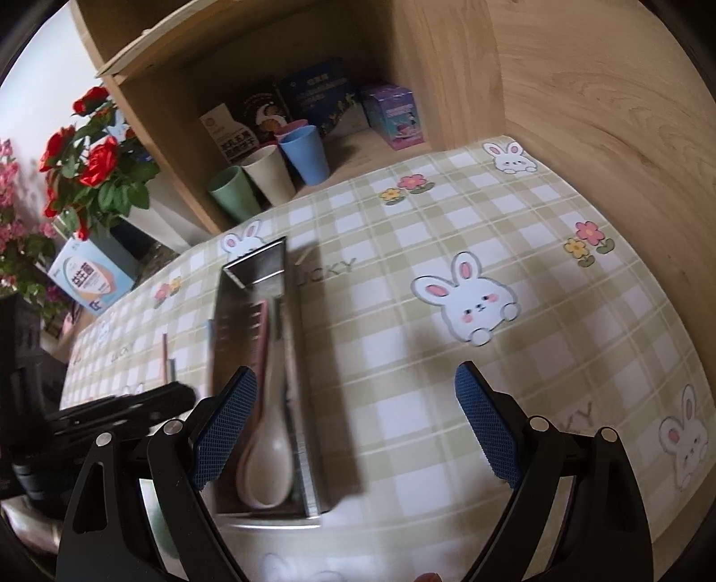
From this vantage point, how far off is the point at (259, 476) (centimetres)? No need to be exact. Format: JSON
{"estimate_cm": 17}

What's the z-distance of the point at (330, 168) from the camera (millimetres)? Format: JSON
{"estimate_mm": 507}

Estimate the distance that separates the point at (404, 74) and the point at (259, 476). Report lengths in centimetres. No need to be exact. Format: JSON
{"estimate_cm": 59}

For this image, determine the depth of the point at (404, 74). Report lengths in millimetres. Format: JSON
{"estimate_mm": 368}

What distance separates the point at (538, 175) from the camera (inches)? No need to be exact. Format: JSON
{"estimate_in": 12}

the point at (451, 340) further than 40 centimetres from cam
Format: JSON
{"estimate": false}

